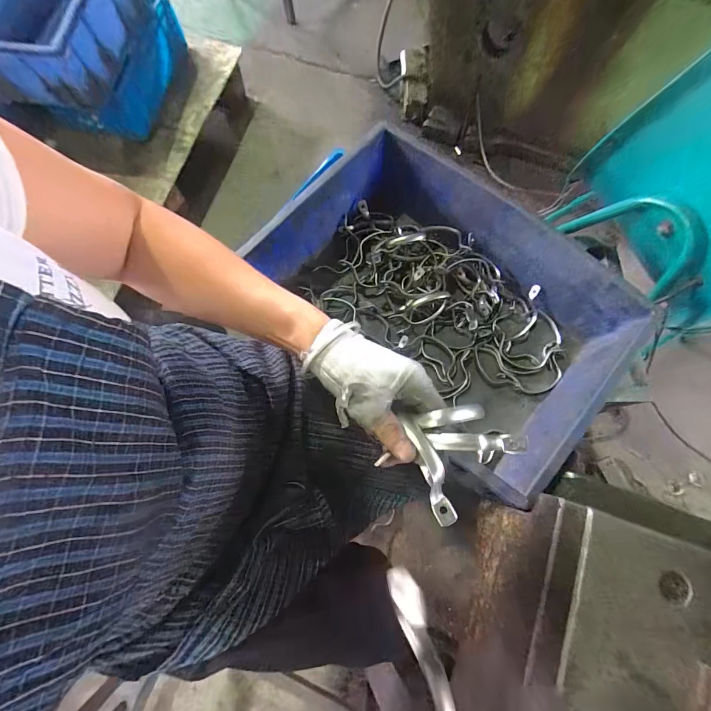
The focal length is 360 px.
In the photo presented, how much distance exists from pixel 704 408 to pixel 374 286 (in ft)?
3.690

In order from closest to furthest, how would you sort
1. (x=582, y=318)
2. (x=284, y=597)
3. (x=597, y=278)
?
(x=284, y=597), (x=597, y=278), (x=582, y=318)

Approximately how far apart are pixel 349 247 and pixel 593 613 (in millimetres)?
601

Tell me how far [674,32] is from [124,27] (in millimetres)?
1486

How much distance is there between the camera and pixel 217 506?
14.10 inches

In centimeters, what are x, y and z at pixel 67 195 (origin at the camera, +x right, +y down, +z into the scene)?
(-19.5, -10.8, 24.1)

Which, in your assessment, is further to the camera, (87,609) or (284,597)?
(284,597)

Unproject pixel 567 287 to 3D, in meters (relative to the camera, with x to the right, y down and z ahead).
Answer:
(0.334, -0.108, 0.561)

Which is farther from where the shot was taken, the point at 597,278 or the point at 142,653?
the point at 597,278

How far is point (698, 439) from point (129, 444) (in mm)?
1438

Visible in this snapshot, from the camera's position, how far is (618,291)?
20.16 inches

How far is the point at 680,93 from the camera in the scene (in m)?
0.452

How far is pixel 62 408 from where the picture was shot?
0.587 ft

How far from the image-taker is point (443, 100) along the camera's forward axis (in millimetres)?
1210

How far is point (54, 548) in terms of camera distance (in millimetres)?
175

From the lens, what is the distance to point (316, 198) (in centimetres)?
61.0

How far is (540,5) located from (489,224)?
2.596 ft

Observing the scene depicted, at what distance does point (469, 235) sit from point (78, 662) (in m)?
0.654

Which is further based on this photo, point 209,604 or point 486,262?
point 486,262

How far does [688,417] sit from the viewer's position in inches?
42.73

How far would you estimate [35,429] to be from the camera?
0.546 feet

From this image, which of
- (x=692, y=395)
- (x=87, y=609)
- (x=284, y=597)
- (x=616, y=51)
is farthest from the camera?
(x=692, y=395)

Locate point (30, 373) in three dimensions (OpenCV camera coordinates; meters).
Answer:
(-0.151, 0.008, 0.166)
